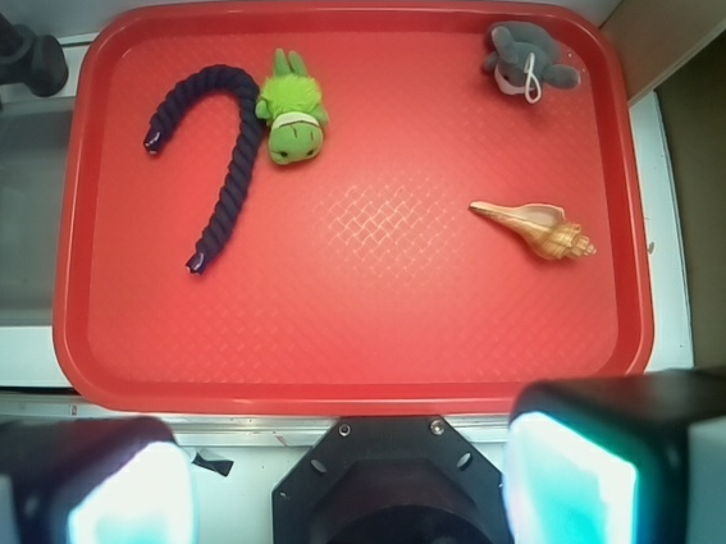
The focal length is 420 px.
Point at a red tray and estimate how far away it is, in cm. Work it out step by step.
Pixel: (351, 346)
Edges: (63, 207), (639, 207)
Size in pixels = 639 - 63 = 576 px
Physical size ≈ 40.1 cm
Distance from the camera = focal length * physical size / size in pixels = 420 * 40.1 / 576 = 29.2 cm
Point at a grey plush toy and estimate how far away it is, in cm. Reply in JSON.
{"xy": [528, 58], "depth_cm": 27.3}
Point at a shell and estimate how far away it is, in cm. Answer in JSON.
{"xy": [538, 228], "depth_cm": 27.8}
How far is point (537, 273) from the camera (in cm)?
29.4
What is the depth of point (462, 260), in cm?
29.3
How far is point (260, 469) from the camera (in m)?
0.278
